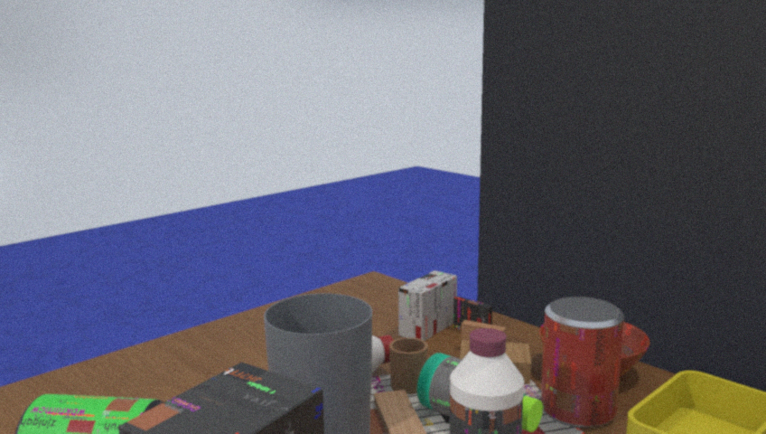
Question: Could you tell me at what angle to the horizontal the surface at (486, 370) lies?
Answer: 55°.

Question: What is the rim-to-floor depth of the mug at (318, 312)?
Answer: 125 mm.

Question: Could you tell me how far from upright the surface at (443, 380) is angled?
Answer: 38°.

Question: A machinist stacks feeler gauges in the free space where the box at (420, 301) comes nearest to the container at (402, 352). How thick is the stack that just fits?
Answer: 94 mm.

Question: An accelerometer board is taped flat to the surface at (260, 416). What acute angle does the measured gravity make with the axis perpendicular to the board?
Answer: 0°.

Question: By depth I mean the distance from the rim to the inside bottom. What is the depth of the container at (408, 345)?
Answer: 42 mm.

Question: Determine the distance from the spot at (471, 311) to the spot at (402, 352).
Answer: 180 mm.

